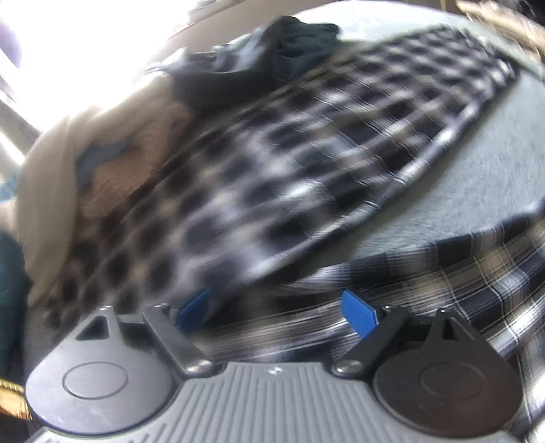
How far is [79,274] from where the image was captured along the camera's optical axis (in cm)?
30.8

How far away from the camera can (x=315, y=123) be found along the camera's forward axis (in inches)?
11.70

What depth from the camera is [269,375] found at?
59mm

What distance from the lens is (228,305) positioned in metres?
0.214

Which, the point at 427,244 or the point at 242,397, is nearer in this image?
the point at 242,397

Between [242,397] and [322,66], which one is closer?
[242,397]

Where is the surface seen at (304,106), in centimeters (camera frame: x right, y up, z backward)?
(4.5, 18.5, -32.8)

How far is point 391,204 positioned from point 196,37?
1836mm

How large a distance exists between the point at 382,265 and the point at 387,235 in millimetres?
28

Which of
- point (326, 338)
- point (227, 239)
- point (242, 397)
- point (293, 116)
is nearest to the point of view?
point (242, 397)

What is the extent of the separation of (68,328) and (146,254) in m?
0.188

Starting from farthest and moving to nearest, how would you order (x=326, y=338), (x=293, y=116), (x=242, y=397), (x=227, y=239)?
(x=293, y=116)
(x=227, y=239)
(x=326, y=338)
(x=242, y=397)

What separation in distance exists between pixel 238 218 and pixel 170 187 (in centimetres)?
13.9

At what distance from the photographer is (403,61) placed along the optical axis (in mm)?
328

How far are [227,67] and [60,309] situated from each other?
1.675ft

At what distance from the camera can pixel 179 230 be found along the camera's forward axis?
0.277 meters

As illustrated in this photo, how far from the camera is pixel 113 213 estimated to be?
0.344 m

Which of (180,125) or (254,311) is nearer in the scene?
(254,311)

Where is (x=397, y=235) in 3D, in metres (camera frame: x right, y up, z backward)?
(0.106, 0.000, -0.198)

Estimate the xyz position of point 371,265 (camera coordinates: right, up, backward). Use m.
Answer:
(0.079, -0.024, -0.192)

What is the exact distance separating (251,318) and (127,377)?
0.516ft

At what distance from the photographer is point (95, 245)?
1.058 feet

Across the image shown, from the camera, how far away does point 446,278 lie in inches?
6.55
